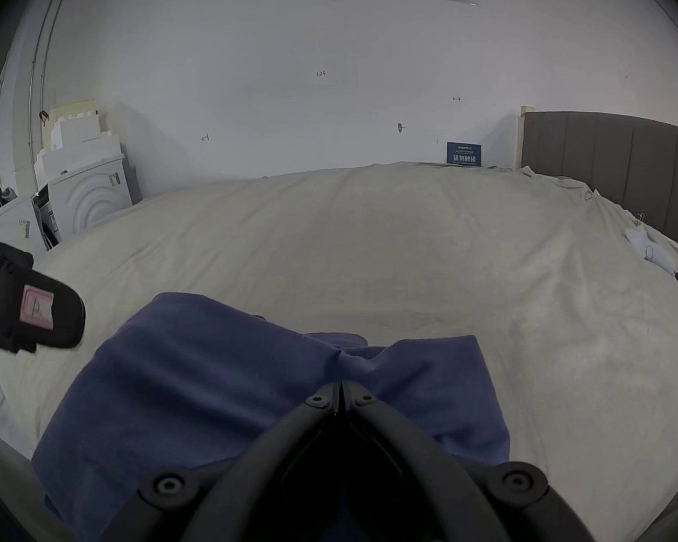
Query: Is the spot at pixel (355, 139) farther from the camera than the shirt at (199, 372), or is it the other way around?
Result: Of the spot at pixel (355, 139) and the shirt at (199, 372), the camera is farther from the spot at pixel (355, 139).
Query: Compute the depth difference, the spot at pixel (391, 104) minus the spot at pixel (387, 292).
Result: The depth offset of the spot at pixel (391, 104) relative to the spot at pixel (387, 292) is 71.1 centimetres.
Query: How far is the spot at pixel (507, 319) from me, looking through this camera?
Result: Seen from the camera, the spot at pixel (507, 319) lies at a depth of 16.3 centimetres.
Query: the depth at the spot at pixel (152, 399)?
Result: From where the picture was taken, the spot at pixel (152, 399) is about 10.9 centimetres away.
Query: Please tell me whether the spot at pixel (207, 177) or the spot at pixel (361, 397) is farther from the camera.
Result: When the spot at pixel (207, 177) and the spot at pixel (361, 397) are compared by camera distance, the farther is the spot at pixel (207, 177).
Query: how far is the shirt at (199, 372) from the spot at pixel (152, 399) in real life
Result: Straight-line distance, the spot at pixel (152, 399) to the shirt at (199, 372): 3.9 centimetres.
